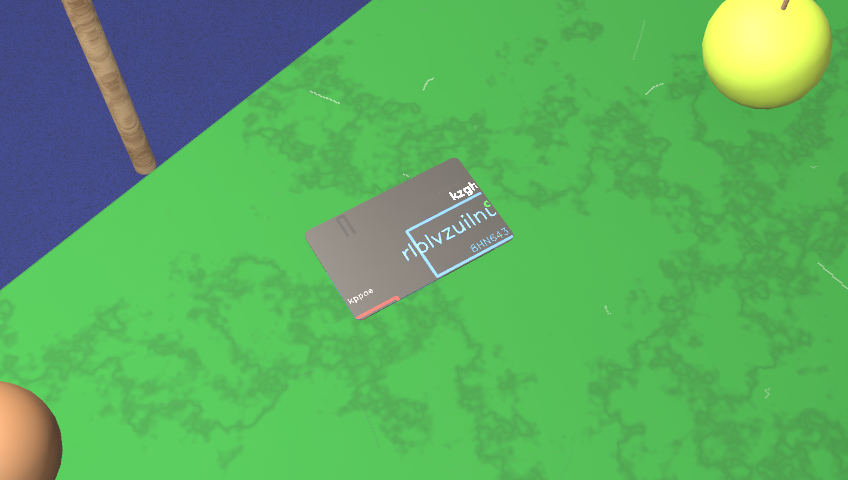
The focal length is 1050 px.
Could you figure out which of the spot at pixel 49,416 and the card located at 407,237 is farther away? card located at 407,237
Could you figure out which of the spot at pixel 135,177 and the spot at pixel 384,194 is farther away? spot at pixel 135,177
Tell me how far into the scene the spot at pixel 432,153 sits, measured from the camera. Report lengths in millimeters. 523
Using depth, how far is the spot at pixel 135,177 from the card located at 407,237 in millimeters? 912
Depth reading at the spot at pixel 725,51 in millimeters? 503
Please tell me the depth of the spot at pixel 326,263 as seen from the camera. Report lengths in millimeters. 492
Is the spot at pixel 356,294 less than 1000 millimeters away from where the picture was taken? Yes.
